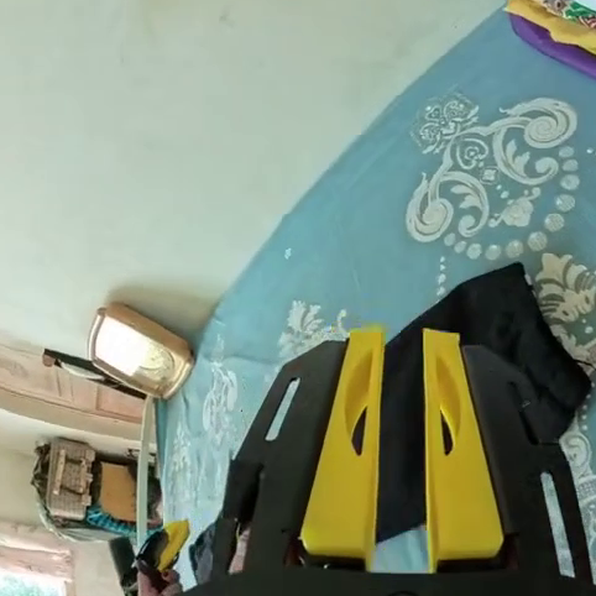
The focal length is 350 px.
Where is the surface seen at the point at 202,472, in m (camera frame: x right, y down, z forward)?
(-0.266, 0.426, 0.818)

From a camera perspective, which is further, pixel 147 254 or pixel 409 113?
pixel 147 254

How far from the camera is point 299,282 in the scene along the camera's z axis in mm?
622

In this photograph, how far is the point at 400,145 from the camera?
50.1cm

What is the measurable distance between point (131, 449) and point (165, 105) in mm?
2355

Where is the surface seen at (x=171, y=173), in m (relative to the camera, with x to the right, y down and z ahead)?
(-0.284, -0.266, 0.732)

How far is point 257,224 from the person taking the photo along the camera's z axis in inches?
33.05

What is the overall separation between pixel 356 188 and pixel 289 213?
0.241 m

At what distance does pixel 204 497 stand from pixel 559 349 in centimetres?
84.0

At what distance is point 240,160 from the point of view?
709mm

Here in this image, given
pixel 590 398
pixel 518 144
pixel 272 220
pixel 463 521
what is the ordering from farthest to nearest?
pixel 272 220 > pixel 518 144 > pixel 590 398 > pixel 463 521

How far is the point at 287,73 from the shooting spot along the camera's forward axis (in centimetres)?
57.2

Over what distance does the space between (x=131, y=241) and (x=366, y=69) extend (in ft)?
2.199

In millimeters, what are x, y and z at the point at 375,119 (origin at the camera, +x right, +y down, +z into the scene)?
(126, -340, 606)

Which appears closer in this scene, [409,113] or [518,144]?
[518,144]

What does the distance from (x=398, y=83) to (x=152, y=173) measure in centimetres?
52.8

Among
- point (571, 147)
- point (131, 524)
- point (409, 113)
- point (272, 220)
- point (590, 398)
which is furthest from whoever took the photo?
point (131, 524)

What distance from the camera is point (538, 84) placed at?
30.3cm

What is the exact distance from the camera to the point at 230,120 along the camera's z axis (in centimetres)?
64.4

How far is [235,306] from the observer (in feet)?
2.951

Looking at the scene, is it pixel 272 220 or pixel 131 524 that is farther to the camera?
pixel 131 524

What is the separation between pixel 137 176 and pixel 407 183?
0.587 m

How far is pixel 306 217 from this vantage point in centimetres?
69.5
